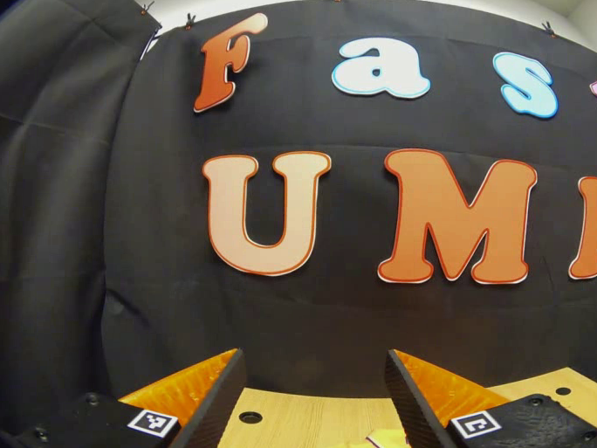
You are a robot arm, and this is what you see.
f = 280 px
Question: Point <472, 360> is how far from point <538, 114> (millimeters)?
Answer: 698 mm.

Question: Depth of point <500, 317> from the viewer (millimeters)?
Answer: 484 mm.

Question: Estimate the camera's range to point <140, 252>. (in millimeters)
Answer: 679 mm.

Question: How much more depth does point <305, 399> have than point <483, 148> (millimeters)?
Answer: 135 mm.

